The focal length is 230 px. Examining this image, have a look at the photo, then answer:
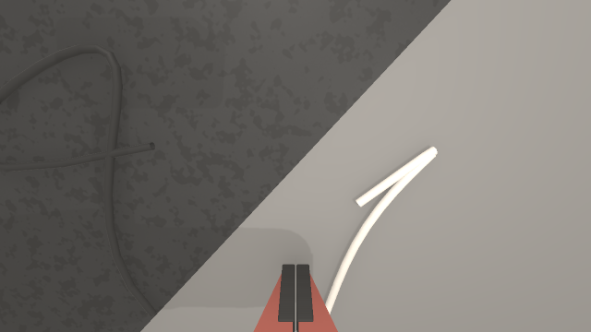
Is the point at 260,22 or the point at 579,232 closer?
the point at 260,22

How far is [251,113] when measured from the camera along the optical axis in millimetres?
118

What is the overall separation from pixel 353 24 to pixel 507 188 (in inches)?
4.66

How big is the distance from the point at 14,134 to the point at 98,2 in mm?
84

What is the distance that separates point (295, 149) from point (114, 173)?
0.100m

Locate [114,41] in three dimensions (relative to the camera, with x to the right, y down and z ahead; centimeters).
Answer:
(-8.7, -5.9, 11.1)

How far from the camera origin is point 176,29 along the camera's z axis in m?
0.110

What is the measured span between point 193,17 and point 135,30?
2.9 cm

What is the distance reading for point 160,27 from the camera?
110 mm

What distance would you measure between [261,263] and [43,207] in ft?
0.421

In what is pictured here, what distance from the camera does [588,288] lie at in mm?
139

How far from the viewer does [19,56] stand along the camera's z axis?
11.4cm

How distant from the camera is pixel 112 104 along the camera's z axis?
4.51 inches

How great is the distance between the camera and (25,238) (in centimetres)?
13.8

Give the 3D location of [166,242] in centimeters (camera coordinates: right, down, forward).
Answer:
(-7.6, 4.5, 13.7)

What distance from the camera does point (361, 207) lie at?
0.426 ft

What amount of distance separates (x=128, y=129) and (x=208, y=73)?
0.170 feet

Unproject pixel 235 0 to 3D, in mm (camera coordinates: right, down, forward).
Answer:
(-27, -76, 106)

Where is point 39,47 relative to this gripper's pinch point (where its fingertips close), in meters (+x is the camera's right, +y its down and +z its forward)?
(-0.124, -0.118, -0.024)

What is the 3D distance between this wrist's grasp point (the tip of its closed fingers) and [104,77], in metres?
0.143

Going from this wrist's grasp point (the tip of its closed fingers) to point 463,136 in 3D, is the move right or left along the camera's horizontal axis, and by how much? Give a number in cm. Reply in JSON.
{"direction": "right", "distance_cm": 8.6}

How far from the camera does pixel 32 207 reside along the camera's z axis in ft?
0.437
